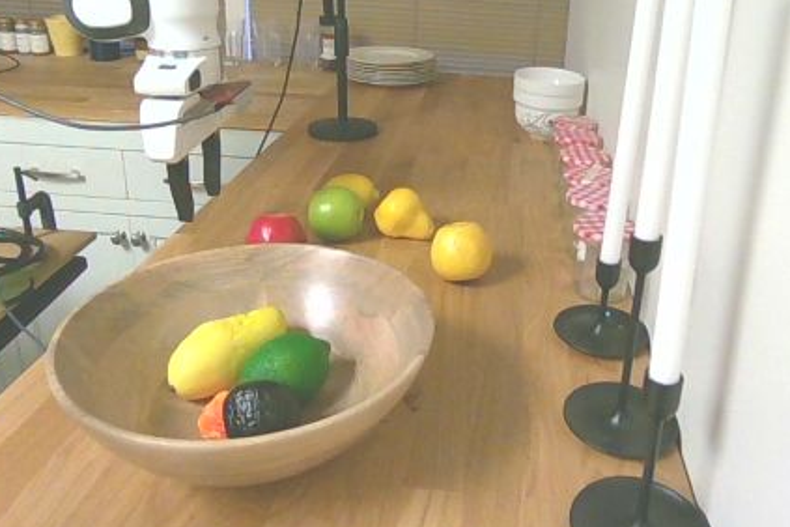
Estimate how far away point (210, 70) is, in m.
0.895
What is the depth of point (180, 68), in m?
0.867
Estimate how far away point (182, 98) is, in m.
0.857
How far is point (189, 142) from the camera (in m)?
0.898
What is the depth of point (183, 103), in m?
0.858
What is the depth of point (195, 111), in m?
0.917
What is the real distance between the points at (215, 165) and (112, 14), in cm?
24.9
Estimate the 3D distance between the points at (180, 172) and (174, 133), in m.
0.075
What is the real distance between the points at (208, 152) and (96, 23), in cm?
22.7
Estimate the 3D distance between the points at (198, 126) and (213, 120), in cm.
4.8
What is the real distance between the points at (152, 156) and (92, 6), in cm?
18.4
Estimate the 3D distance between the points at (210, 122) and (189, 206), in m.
0.113
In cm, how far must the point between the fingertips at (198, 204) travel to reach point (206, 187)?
4.1
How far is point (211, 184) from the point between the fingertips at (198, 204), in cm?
4.3
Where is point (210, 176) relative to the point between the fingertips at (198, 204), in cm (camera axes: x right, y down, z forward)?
0.5, -3.7, 2.9
